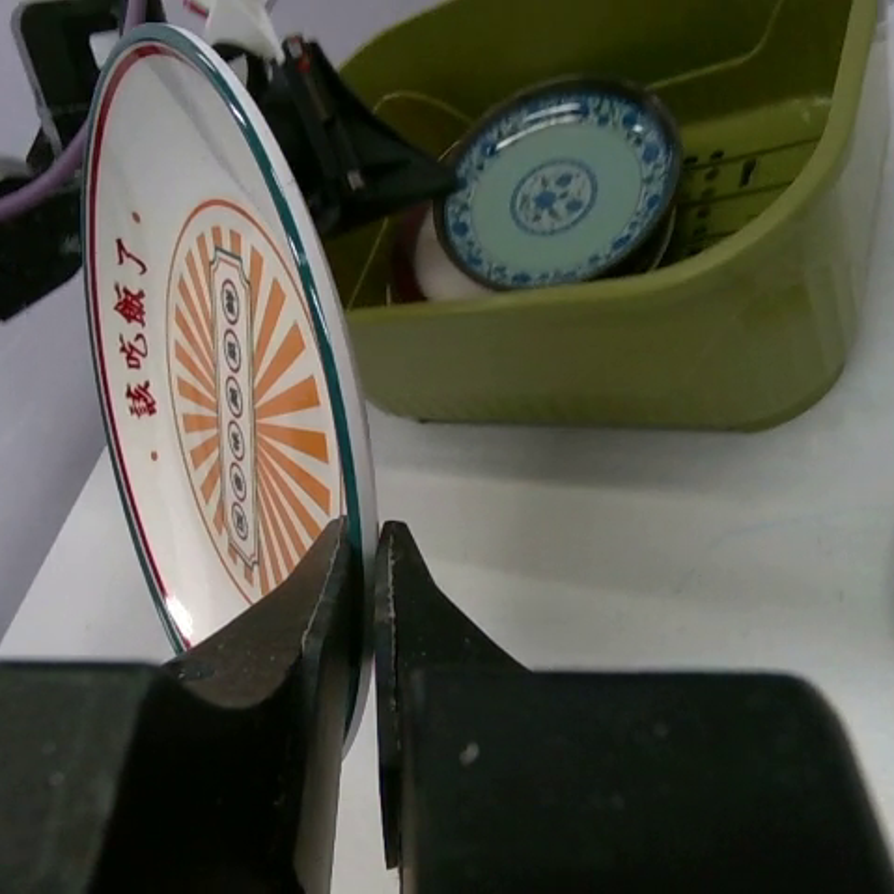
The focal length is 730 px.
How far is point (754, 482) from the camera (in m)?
0.393
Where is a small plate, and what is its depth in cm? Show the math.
Position in the image: (568, 170)
Edge pixels: (447, 199), (680, 166)
Apparent size = √((680 - 447)² + (199 - 166)²) = 235 px
True size ≈ 14.8 cm
Depth = focal length · true size / apparent size = 730 · 14.8 / 235 = 46.0 cm
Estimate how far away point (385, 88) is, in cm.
56.8
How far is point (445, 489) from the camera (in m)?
0.524
